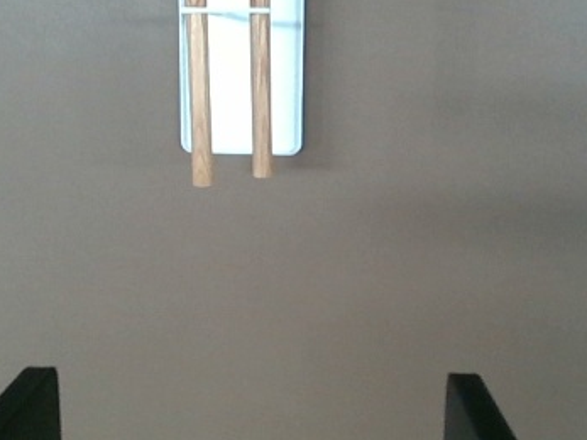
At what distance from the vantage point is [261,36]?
458 millimetres

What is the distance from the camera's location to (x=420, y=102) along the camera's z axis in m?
0.559

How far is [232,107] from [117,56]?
0.112 meters

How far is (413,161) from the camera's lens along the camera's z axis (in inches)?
22.58

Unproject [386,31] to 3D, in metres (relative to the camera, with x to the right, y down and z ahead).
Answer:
(0.079, -0.160, 0.544)

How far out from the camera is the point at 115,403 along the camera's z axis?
65.7 centimetres

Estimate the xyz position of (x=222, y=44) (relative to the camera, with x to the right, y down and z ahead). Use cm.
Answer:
(-6.0, -14.7, 53.9)

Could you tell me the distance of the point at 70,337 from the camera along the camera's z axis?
640 mm

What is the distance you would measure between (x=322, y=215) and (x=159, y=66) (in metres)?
0.194

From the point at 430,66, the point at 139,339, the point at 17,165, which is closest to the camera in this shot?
the point at 430,66

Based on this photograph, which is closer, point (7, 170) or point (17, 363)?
point (7, 170)

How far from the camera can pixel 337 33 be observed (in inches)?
21.51

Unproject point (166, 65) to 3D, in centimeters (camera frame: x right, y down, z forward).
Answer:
(-11.0, -13.5, 56.2)

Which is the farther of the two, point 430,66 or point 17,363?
point 17,363

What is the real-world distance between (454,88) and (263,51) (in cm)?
18.4

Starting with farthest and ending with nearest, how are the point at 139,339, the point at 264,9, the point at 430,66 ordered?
the point at 139,339
the point at 430,66
the point at 264,9

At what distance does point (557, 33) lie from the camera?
536 mm

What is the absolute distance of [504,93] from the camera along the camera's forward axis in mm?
553

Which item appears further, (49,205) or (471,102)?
(49,205)

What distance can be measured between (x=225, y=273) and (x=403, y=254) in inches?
6.43

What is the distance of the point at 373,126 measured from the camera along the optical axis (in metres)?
0.567

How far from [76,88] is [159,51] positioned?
8.2 centimetres

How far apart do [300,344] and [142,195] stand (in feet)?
0.661
